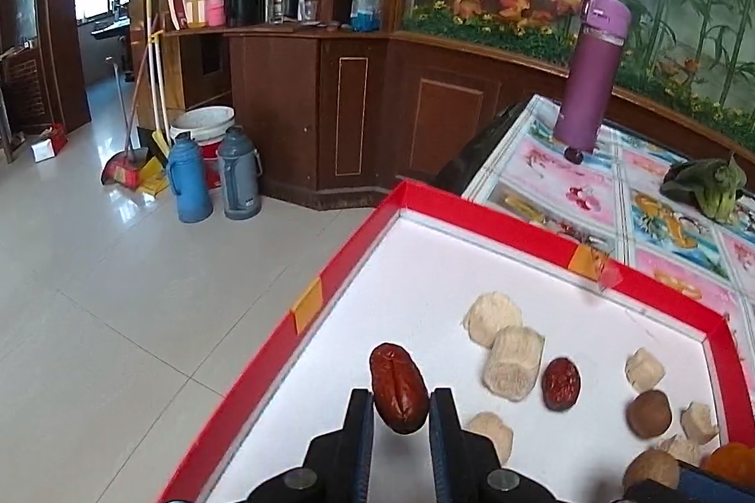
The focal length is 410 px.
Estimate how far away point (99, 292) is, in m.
1.168
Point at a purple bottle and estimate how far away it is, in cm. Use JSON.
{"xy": [591, 68], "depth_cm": 41.4}
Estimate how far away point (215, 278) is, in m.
1.281
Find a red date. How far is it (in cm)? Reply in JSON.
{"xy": [398, 388], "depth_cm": 11.8}
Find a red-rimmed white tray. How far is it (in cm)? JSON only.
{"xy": [542, 244], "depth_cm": 25.7}
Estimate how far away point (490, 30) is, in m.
1.115
